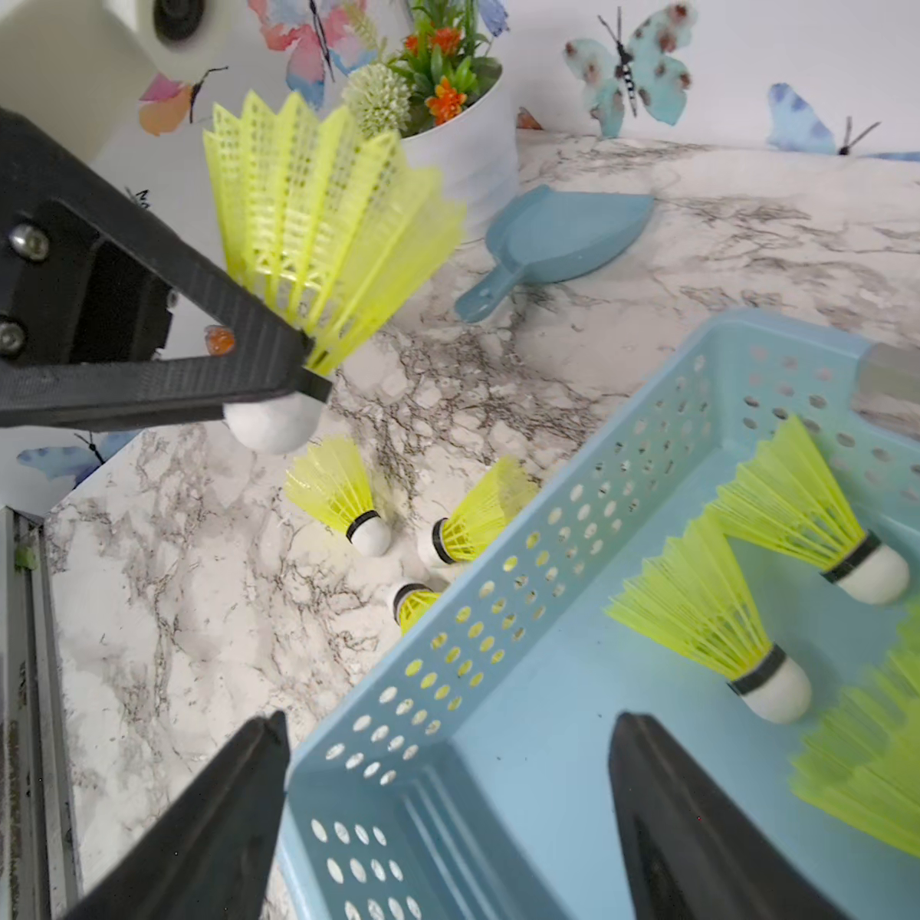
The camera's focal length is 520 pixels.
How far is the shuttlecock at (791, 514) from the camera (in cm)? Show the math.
Physical size: about 7.2 cm
Edges: (750, 459), (854, 597)
Apparent size = sqrt((854 - 750)^2 + (597 - 459)^2) = 173 px
Distance = focal length * physical size / apparent size = 520 * 7.2 / 173 = 21.6 cm
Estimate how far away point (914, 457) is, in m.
0.216
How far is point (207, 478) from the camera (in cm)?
48.4
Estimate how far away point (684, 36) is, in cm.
43.8
